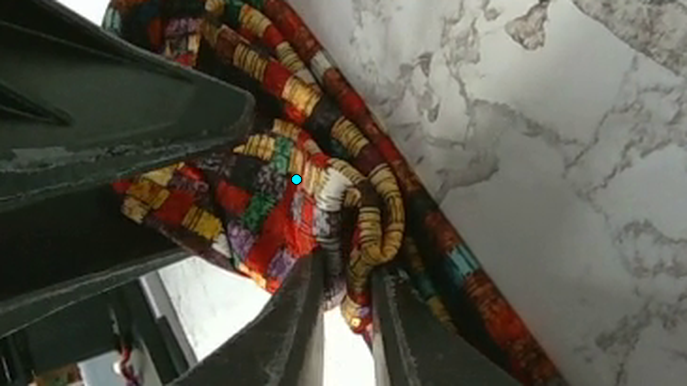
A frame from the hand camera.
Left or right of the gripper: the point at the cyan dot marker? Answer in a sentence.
I'd say left.
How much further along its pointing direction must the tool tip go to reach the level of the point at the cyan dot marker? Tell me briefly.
About 16 millimetres.
